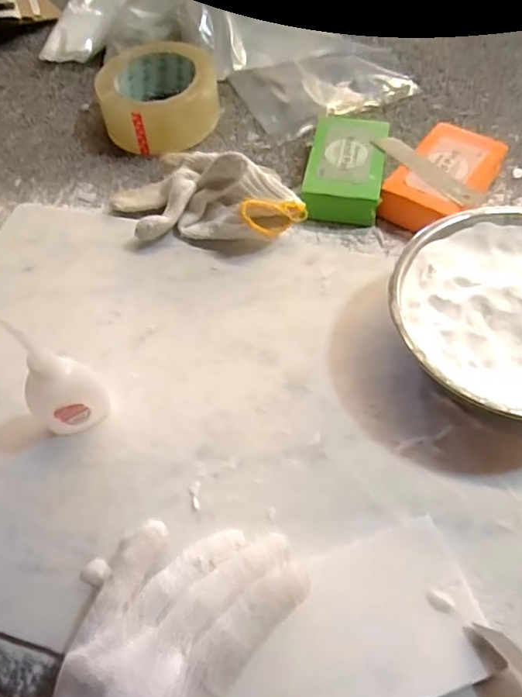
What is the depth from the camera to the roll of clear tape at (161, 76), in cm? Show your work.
Opposite edges: (95, 98), (219, 98)
Physical size parallel to the image plane ≈ 11.5 cm
Size in the image = 219 - 95 = 124 px
Focal length ≈ 560 px
Depth = focal length × physical size / size in the image = 560 × 11.5 / 124 = 51.9 cm
